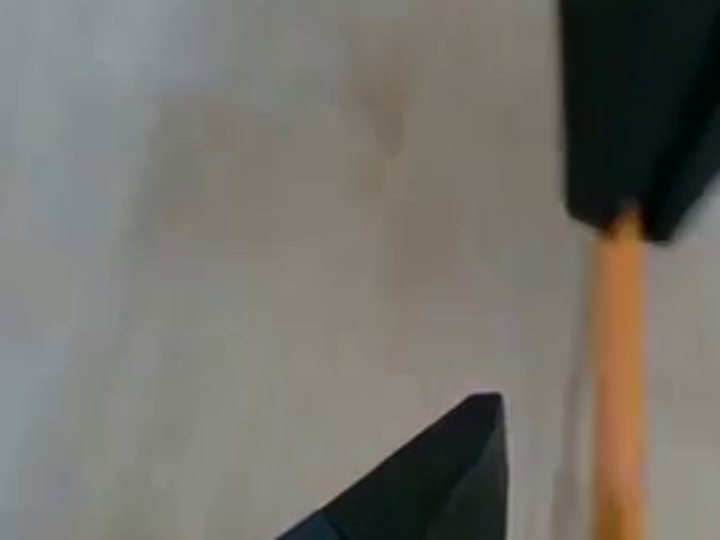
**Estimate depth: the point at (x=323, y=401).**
About 171 millimetres.

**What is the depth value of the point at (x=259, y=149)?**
About 184 millimetres.

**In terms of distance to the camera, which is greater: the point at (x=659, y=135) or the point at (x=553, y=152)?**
The point at (x=553, y=152).

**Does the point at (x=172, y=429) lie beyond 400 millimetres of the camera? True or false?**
False.

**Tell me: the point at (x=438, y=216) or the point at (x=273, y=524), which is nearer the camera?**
The point at (x=273, y=524).

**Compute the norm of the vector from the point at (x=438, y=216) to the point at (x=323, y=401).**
About 45 millimetres.

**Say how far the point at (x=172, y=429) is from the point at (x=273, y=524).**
About 23 millimetres.

